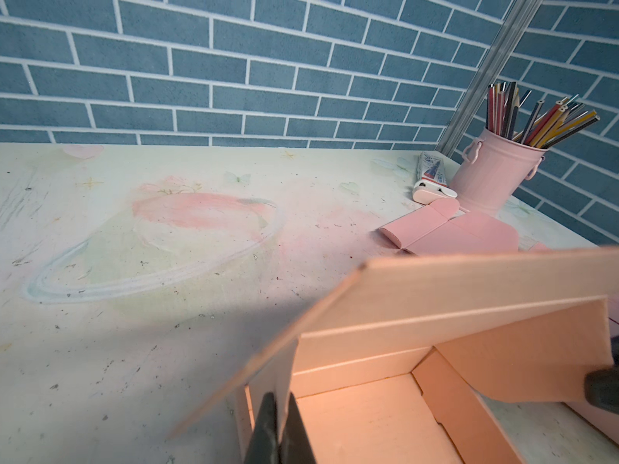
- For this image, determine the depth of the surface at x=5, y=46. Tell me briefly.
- From where the picture was taken, the surface at x=5, y=46 is about 0.312 m away.
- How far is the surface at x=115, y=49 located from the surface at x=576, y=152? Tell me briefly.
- The straight-line distance between the surface at x=115, y=49 and the surface at x=576, y=152 is 0.860 m.
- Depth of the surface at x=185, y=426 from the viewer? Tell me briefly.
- The distance from the camera to the surface at x=185, y=426 is 0.148 m.
